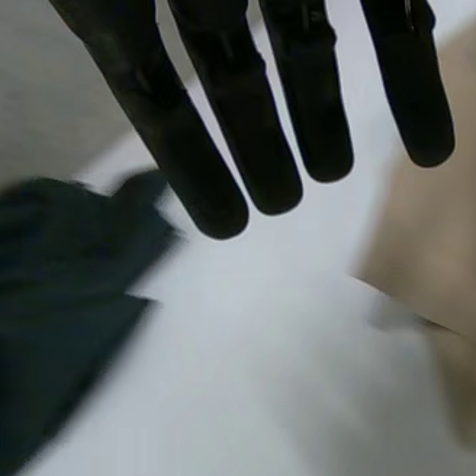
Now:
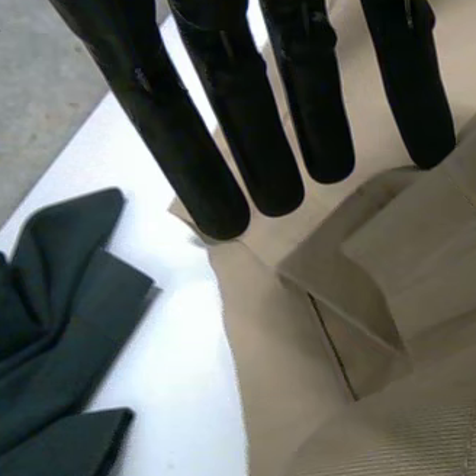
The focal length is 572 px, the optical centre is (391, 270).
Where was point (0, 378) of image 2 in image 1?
[82, 266]
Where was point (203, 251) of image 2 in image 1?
hidden
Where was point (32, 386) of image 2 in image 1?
[99, 275]
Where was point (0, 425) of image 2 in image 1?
[80, 291]
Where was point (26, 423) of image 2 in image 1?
[94, 293]
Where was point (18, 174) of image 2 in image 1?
[106, 130]
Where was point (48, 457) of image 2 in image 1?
[104, 312]
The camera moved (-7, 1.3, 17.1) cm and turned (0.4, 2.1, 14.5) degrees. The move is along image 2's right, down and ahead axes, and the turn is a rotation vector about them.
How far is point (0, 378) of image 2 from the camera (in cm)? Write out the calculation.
Match in image 1: (82, 266)
Lens distortion: too large to triangulate
Depth ≈ 24.4 cm
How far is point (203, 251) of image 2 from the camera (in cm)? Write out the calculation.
Match in image 1: hidden, so can't triangulate
Depth ≈ 25.5 cm
